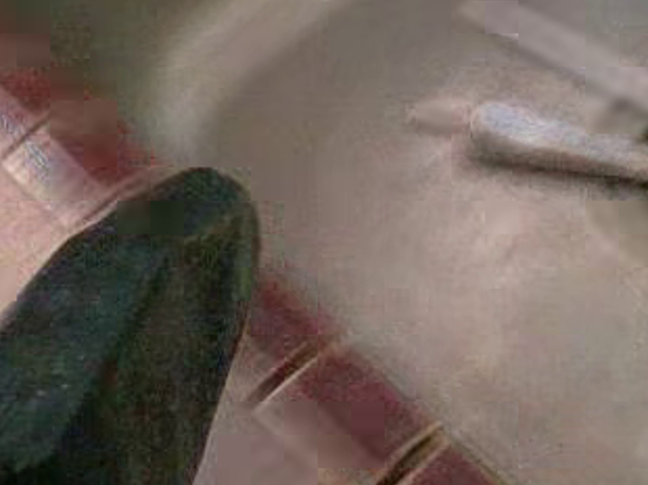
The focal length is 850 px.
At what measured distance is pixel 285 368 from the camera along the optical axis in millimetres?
119

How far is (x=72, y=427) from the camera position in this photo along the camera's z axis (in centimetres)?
6.2

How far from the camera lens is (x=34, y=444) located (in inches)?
2.39

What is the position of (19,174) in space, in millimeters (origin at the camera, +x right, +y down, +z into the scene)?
(-49, -12, 146)

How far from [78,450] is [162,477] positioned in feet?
0.049

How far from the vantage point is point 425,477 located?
0.363 ft

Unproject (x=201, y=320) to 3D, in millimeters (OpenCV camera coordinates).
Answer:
(-11, 7, 84)

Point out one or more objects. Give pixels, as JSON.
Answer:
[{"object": "cutlery", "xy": [598, 153]}]

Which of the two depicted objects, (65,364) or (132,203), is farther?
(132,203)

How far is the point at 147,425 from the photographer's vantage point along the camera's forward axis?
7.3 centimetres

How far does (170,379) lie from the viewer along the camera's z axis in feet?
0.252

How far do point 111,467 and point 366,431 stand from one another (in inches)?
2.03

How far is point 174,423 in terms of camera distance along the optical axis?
79mm

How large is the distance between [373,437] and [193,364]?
39 millimetres

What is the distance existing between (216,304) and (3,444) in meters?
0.031

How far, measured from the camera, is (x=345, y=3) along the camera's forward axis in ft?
1.108
